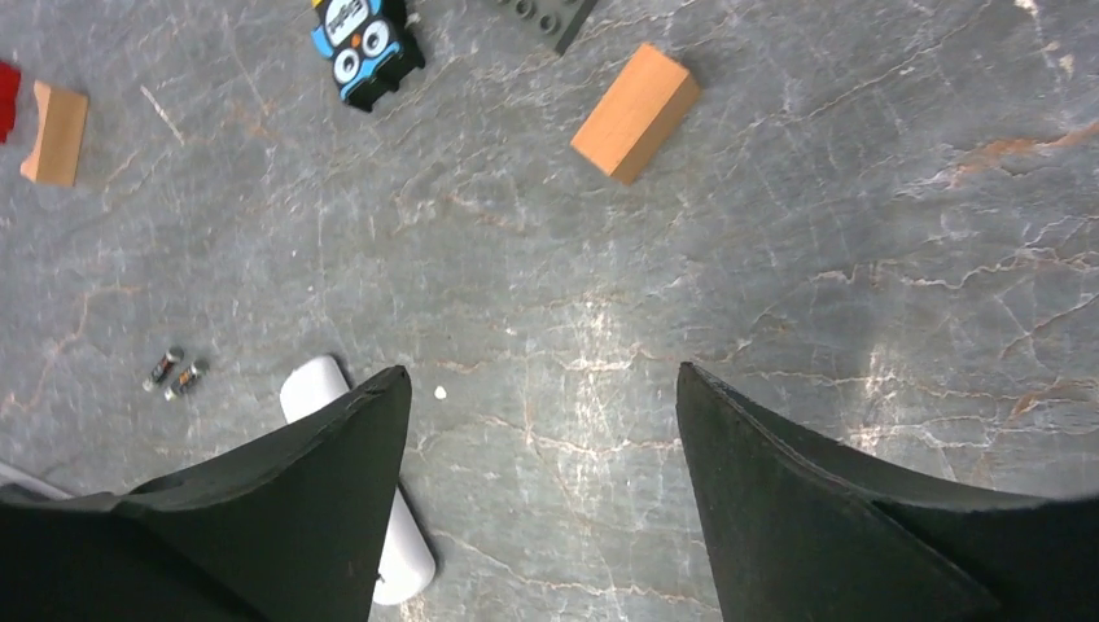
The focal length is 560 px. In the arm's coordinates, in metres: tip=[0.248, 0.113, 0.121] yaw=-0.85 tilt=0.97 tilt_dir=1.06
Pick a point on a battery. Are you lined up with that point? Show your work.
Battery: at (173, 355)
Where the gripper would land if lowered vertically: (655, 352)
Error right in the image ≈ -0.345 m
Error up in the image ≈ -0.010 m
Image right, in the arm's axes = (cos(yaw), sin(yaw)) = (cos(-0.85), sin(-0.85)) = (0.660, -0.751)
Image up, in the arm's axes = (-sin(yaw), cos(yaw)) = (0.751, 0.660)
Move = error right × image right + error up × image up = -0.345 × (0.660, -0.751) + (-0.010) × (0.751, 0.660) = (-0.235, 0.252) m
Target = tip + move = (0.248, 0.113) + (-0.235, 0.252) = (0.013, 0.365) m
Length of the move = √((-0.235)² + 0.252²) = 0.345 m
Lined up (within 0.02 m)? 0.345 ≥ 0.02, so no
